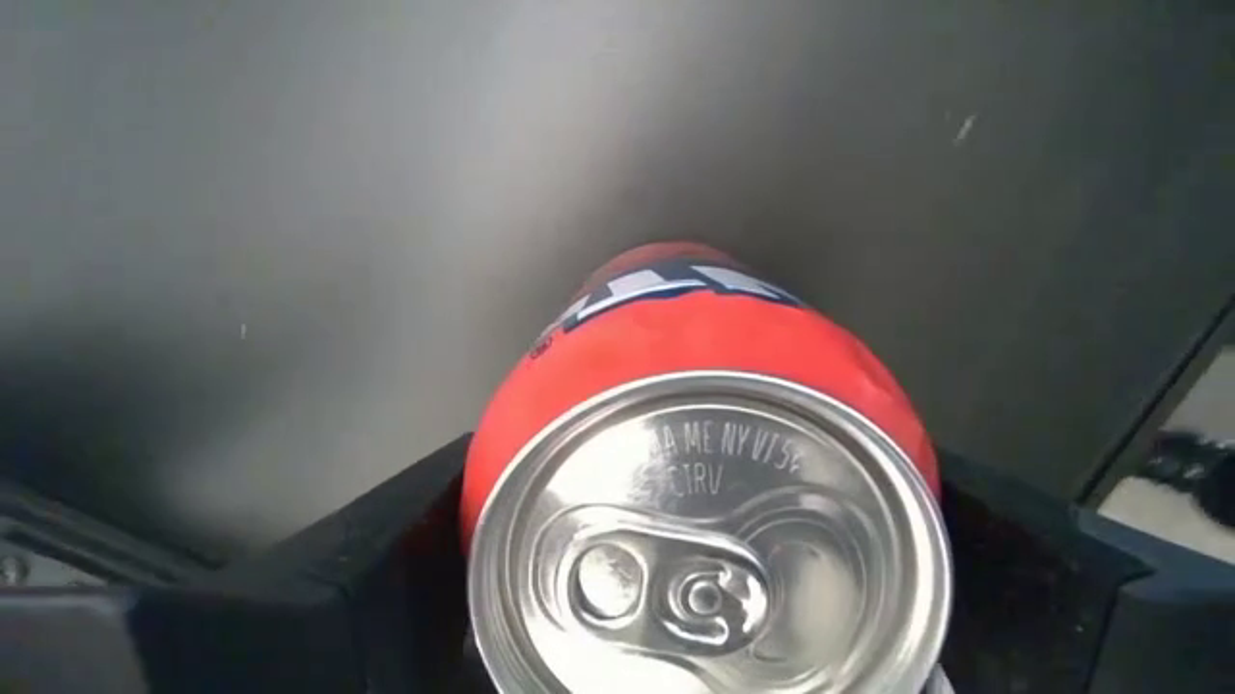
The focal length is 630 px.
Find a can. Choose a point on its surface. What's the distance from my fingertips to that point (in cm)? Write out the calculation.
Where the fingertips would meet: at (680, 463), depth ≈ 11.0 cm
Can: at (705, 538), depth ≈ 6.5 cm
Ahead = object depth − fingertip depth = 6.5 − 11.0 = -4.5 cm
Right of the fingertips ≈ -0.1 cm
Down from the fingertips ≈ 0.0 cm
Distance = √(ahead² + right² + down²) = √((-4.5)² + (-0.1)² + 0.0²) = 4.5 cm
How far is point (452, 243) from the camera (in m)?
0.19
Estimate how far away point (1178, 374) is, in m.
0.20
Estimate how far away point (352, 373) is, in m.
0.20
